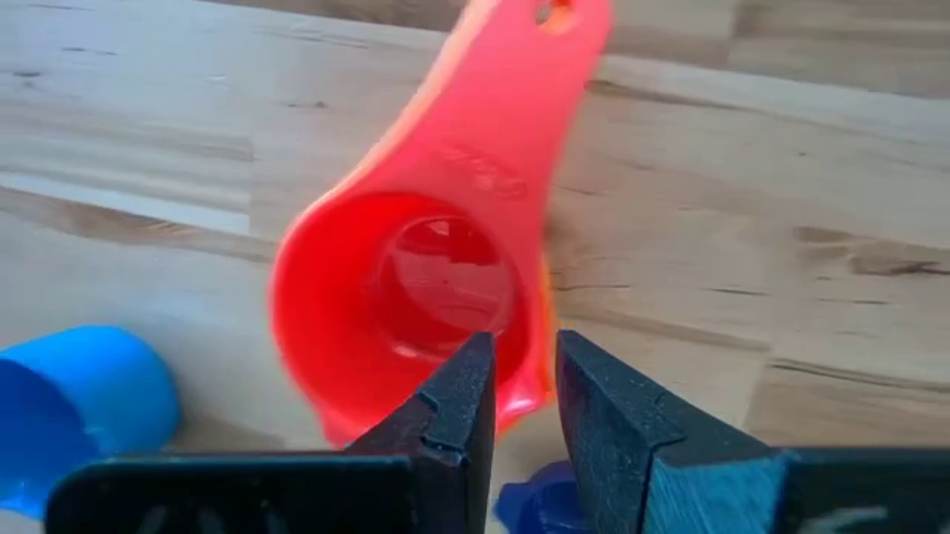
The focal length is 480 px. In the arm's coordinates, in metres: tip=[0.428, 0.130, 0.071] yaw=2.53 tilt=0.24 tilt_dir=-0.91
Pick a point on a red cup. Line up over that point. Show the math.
Red cup: at (423, 303)
Going straight down, the gripper lands at: (543, 315)
Error right in the image ≈ -0.049 m
Error up in the image ≈ -0.015 m, after correcting for the viewing angle (in raw pixels, the point is above the landing spot)
Image right, in the arm's axes = (cos(yaw), sin(yaw)) = (cos(2.53), sin(2.53)) = (-0.819, 0.574)
Image up, in the arm's axes = (-sin(yaw), cos(yaw)) = (-0.574, -0.819)
Move = error right × image right + error up × image up = -0.049 × (-0.819, 0.574) + (-0.015) × (-0.574, -0.819) = (0.049, -0.016) m
Goal = tip + move = (0.428, 0.130) + (0.049, -0.016) = (0.477, 0.114) m
Length of the move = √(0.049² + (-0.016)²) = 0.052 m
Lined up already (within 0.02 m)? 0.052 ≥ 0.02, so no
